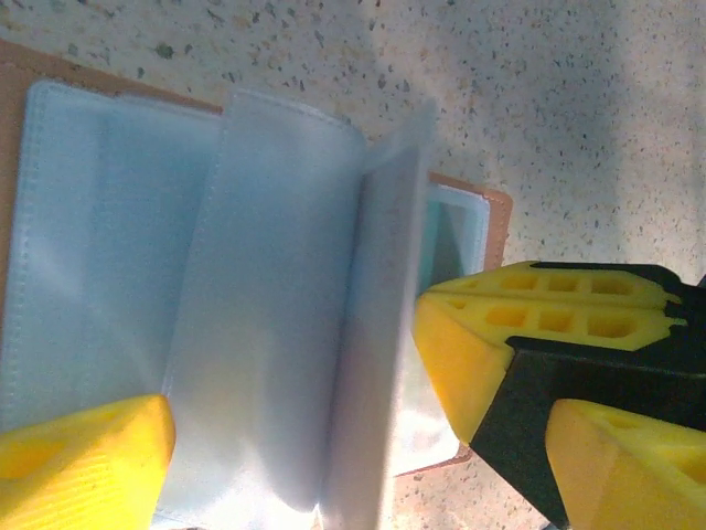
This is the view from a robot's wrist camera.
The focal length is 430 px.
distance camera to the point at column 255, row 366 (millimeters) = 104
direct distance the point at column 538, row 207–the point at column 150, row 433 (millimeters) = 167
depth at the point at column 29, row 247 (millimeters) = 83
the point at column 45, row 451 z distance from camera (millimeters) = 71
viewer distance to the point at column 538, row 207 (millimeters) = 185
